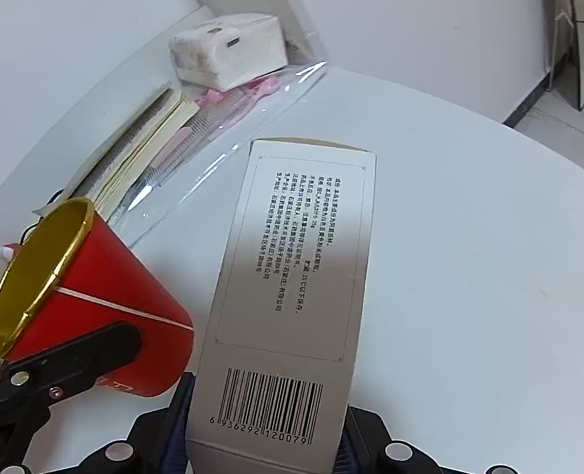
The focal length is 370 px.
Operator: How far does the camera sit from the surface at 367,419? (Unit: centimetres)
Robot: The camera is 8.8 centimeters from the surface at 367,419.
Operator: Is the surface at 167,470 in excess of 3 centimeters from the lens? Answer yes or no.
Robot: Yes.
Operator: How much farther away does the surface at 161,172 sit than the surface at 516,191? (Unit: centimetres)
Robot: 15.6 centimeters behind.
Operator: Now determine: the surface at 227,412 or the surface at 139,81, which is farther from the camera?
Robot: The surface at 139,81 sits farther back.
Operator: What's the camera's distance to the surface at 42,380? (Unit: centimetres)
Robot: It's roughly 9.0 centimeters from the lens.
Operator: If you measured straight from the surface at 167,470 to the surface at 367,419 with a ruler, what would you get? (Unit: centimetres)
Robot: Close to 5.3 centimeters.
